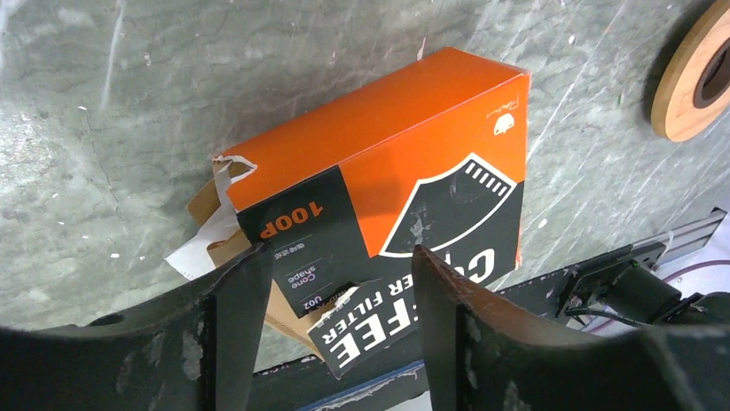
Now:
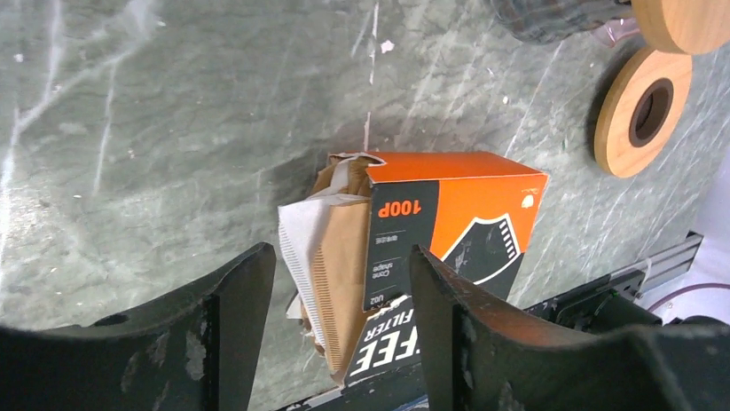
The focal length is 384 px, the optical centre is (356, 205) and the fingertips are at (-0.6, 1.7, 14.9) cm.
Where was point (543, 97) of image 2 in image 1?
[610, 40]
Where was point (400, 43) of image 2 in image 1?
out of view
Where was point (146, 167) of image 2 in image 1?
[166, 79]
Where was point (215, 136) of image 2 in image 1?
[248, 47]
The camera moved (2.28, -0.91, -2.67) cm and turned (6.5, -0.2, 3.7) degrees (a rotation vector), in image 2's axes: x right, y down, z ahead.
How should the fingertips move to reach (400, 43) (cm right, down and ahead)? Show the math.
Same point in image 1: out of view, so can't triangulate
Estimated depth ≈ 21.9 cm
Right of the camera = (x - centre x) · depth / focal length = (400 - 356) · 21.9 / 384 = 2.5 cm
Down from the camera = (y - centre y) · depth / focal length = (43 - 205) · 21.9 / 384 = -9.2 cm
From the fingertips = (right, down, depth) - fingertips = (2.5, -9.2, 21.9) - (-0.6, 1.7, 14.9) = (3.1, -10.9, 7.0) cm
Between the fingers? no
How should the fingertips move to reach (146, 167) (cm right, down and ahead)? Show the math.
Same point in image 1: (166, 79)
Lens distortion: small
Corrected for the turn = (166, 79) rotated by (-6.5, 0.2, -3.7) degrees = (167, 138)
Shift in y = 138 - 167 = -29 px
Pixels from centre = 138 - 205 = -67 px
Depth = (focal length · move down - pixels from centre · move ahead) / shift = (384 · (-0.91) - (-67) · (-2.67)) / (-29) = (-349.44 - 178.89) / (-29) = -528.33 / (-29) = 18.2 cm
Right of the camera = (x - centre x) · depth / focal length = (146 - 356) · 18.2 / 384 = -10.0 cm
Down from the camera = (y - centre y) · depth / focal length = (167 - 205) · 18.2 / 384 = -1.8 cm
From the fingertips = (right, down, depth) - fingertips = (-10.0, -1.8, 18.2) - (-0.6, 1.7, 14.9) = (-9.4, -3.5, 3.3) cm
Between the fingers? no
